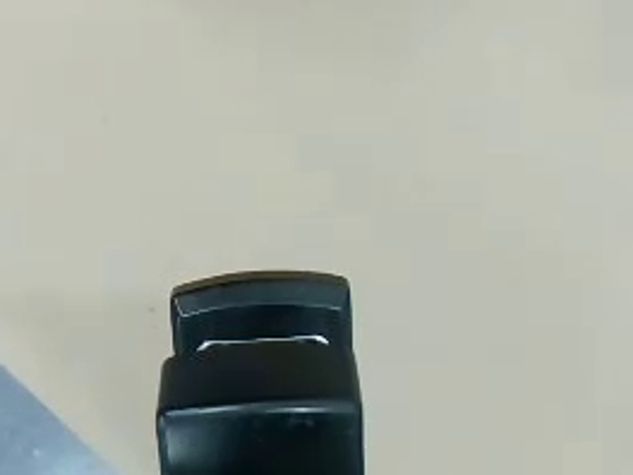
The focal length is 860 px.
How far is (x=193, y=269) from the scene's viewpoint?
0.421 meters

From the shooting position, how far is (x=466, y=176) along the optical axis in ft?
1.377

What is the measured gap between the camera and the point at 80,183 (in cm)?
41.8

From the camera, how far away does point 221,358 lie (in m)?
0.125

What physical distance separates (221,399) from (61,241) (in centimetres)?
32.6

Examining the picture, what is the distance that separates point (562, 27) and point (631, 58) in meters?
0.039

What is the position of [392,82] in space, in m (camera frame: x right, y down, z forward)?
(0.037, -0.076, 0.417)

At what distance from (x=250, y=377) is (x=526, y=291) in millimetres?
324

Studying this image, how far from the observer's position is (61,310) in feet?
1.381

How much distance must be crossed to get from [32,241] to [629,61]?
0.314 m

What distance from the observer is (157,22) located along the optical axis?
414mm

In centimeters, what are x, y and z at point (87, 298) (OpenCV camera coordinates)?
(-11.4, 2.9, 42.1)

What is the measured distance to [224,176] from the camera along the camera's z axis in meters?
0.419

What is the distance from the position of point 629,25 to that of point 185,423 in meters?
0.376

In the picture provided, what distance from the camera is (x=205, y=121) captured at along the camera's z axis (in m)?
0.417

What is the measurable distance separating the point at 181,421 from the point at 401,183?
317 mm

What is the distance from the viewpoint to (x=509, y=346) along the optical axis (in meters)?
0.425

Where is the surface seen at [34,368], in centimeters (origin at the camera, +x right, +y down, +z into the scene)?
(-14.4, 6.5, 42.2)
